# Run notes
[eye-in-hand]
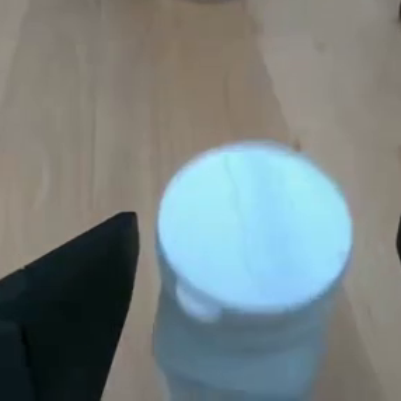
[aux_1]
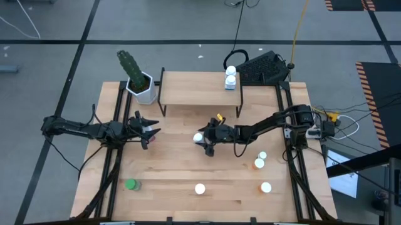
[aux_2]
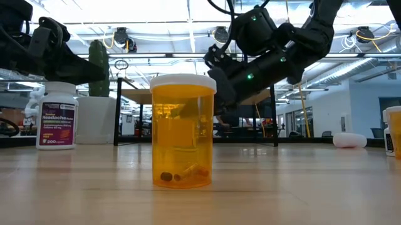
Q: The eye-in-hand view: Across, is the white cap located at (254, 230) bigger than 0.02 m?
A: Yep
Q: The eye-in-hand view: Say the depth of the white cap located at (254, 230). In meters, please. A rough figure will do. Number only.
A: 0.09
